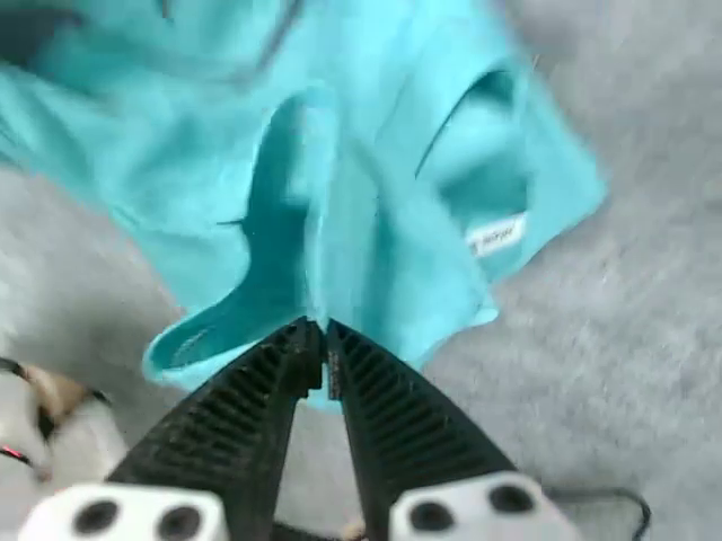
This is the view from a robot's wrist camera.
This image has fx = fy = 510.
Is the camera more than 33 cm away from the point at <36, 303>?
no

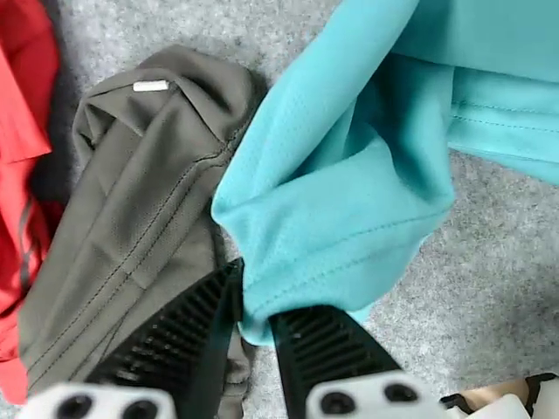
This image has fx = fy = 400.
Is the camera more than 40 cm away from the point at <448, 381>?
no

